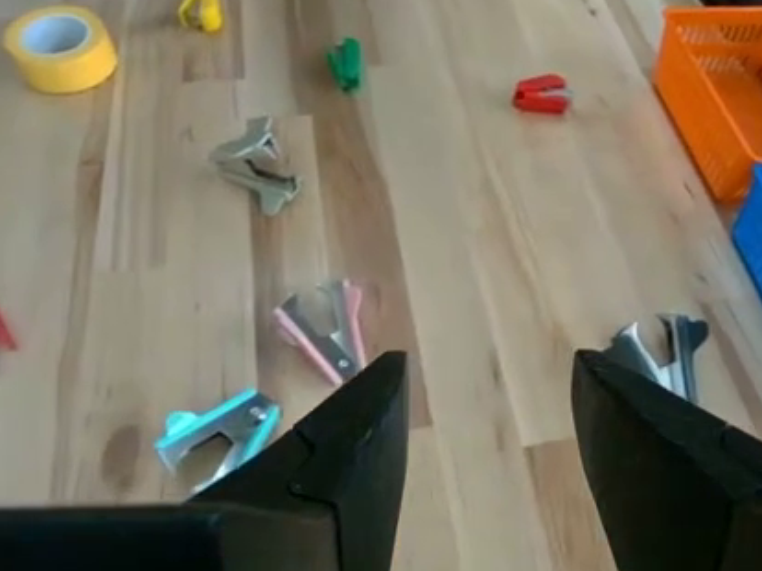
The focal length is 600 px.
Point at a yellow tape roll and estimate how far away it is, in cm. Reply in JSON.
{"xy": [56, 41], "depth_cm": 40.8}
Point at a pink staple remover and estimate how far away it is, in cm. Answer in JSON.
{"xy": [334, 350], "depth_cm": 31.5}
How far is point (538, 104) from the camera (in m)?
0.438
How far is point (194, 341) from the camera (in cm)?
32.3
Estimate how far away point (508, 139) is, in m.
0.428
